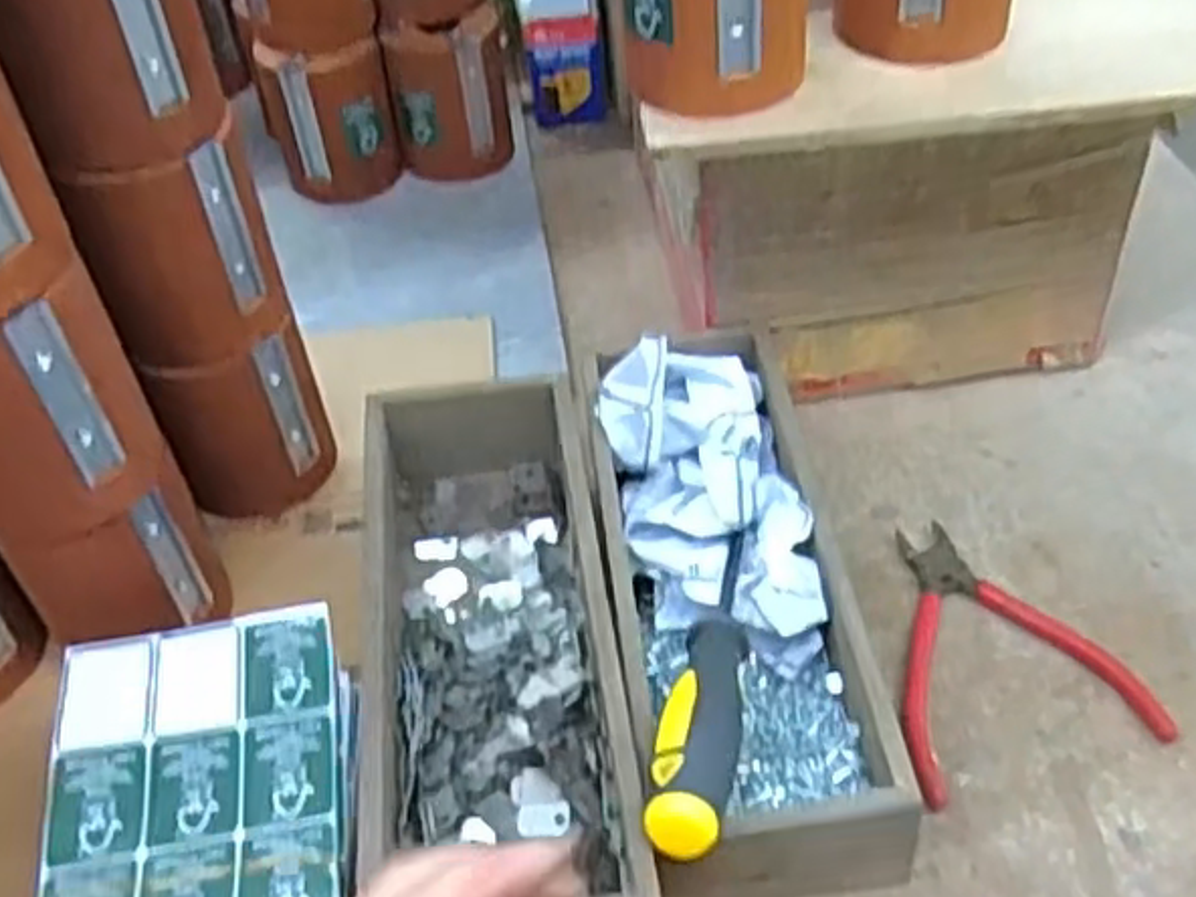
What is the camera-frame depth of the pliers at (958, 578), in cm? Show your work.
Edges: (936, 521), (936, 810)
Physical size parallel to the image plane ≈ 13.2 cm
Size in pixels = 810 - 521 = 289 px
Focal length ≈ 1200 px
Depth = focal length × physical size / size in pixels = 1200 × 13.2 / 289 = 54.8 cm
